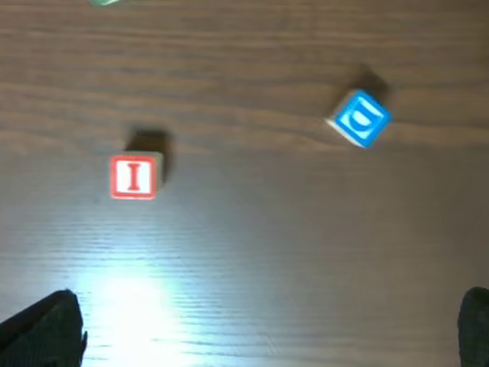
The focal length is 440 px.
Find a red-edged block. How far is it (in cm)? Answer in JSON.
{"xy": [135, 168], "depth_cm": 30.5}
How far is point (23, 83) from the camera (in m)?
0.33
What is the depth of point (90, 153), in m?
0.33
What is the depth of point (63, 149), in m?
0.33
